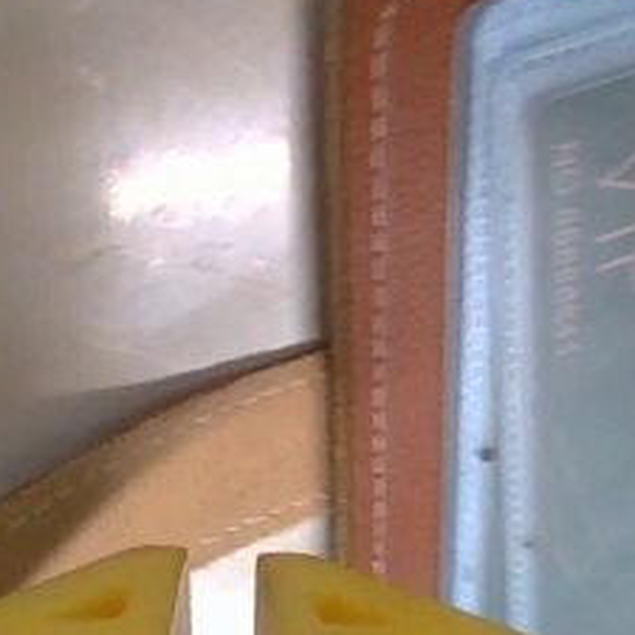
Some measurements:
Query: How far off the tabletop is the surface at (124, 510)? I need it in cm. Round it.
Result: 0cm
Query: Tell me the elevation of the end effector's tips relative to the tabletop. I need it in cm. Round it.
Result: 2cm
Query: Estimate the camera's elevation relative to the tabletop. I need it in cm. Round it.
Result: 8cm
